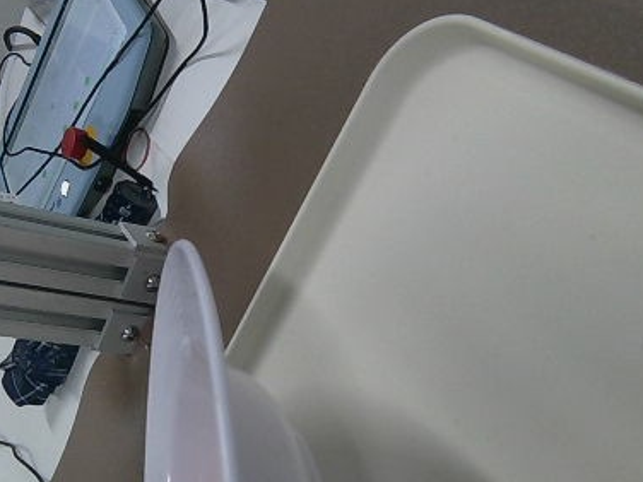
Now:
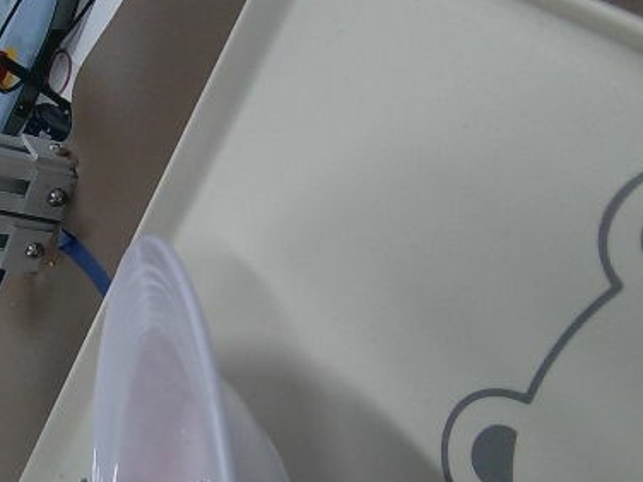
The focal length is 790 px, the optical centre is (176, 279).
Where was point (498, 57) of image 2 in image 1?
[625, 170]
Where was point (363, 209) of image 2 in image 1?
[483, 312]
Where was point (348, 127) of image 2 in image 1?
[464, 230]
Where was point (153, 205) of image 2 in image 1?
[257, 298]
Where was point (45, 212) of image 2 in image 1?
[142, 297]
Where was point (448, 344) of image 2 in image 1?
[583, 455]
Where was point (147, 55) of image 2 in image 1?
[246, 149]
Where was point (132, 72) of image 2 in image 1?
[230, 164]
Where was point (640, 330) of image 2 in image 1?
out of view
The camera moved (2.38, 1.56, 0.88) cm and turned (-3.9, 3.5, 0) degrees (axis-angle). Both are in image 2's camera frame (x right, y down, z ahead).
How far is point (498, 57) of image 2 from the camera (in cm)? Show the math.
Same point in image 1: (625, 170)
Lens distortion: small
Without the rotation = (625, 170) rotated by (3.9, -3.5, 0) degrees = (568, 119)
Parallax in x = 568 - 498 = 70 px
Pixels from centre = 568 - 176 = 392 px
Depth = (focal length * move right - pixels from centre * move ahead) / parallax = (790 * 2.38 - 392 * 0.88) / 70 = (1880.2 - 344.96) / 70 = 1535.24 / 70 = 21.9 cm
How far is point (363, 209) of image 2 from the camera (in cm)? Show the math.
Same point in image 1: (483, 312)
Lens distortion: small
Without the rotation = (483, 312) rotated by (3.9, -3.5, 0) degrees = (429, 258)
Parallax in x = 429 - 363 = 66 px
Pixels from centre = 429 - 176 = 253 px
Depth = (focal length * move right - pixels from centre * move ahead) / parallax = (790 * 2.38 - 253 * 0.88) / 66 = (1880.2 - 222.64) / 66 = 1657.56 / 66 = 25.1 cm
